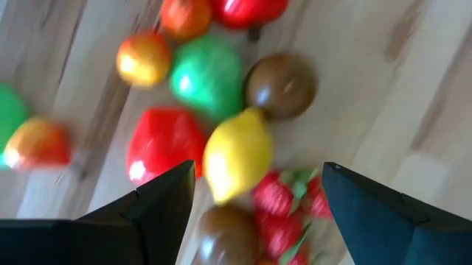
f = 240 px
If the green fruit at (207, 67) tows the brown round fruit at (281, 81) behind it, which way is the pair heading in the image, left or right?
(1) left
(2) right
1
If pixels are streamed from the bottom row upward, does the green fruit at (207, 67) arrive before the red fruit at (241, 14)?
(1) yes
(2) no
1
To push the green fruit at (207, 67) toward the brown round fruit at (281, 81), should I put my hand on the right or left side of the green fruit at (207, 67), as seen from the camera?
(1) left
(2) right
1
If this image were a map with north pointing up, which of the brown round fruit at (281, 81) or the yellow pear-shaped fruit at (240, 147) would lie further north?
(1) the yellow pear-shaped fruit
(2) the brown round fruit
2
